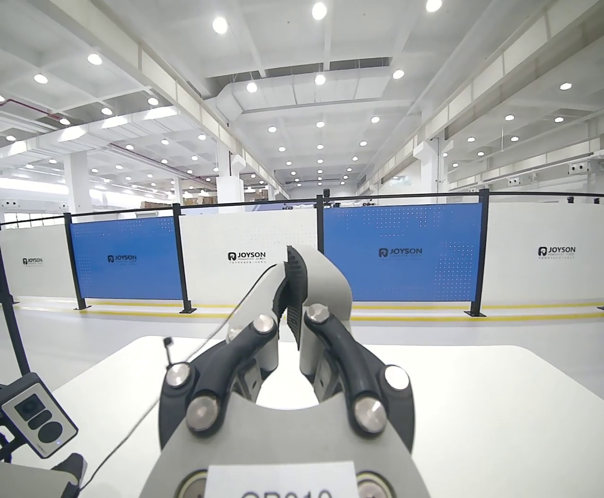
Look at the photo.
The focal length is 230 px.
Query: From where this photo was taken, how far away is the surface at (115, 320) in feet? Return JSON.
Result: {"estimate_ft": 7.0}
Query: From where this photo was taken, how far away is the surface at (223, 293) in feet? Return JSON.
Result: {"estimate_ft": 7.9}
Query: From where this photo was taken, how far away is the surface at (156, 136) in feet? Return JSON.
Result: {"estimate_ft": 14.6}
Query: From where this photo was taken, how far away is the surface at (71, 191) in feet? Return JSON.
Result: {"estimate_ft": 13.8}
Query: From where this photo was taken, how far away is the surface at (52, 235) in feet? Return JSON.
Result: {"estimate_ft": 7.7}
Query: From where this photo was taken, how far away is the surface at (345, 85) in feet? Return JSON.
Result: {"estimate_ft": 13.0}
